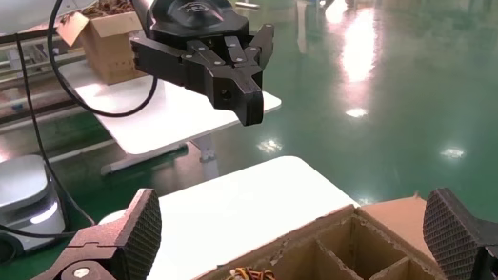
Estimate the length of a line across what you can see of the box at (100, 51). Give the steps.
True size ≈ 27.5 cm
Endpoints: (98, 17), (103, 81)
Size in the image = √((103 − 98)² + (81 − 17)²) = 64 px
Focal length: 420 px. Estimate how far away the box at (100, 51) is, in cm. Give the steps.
Depth = focal length × true size / size in the image = 420 × 27.5 / 64 = 180.5 cm
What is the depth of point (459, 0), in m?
5.535
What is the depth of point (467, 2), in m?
5.450
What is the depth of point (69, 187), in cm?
241.0
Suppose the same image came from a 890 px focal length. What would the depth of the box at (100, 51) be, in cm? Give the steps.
Depth = focal length × true size / size in the image = 890 × 27.5 / 64 = 382.4 cm
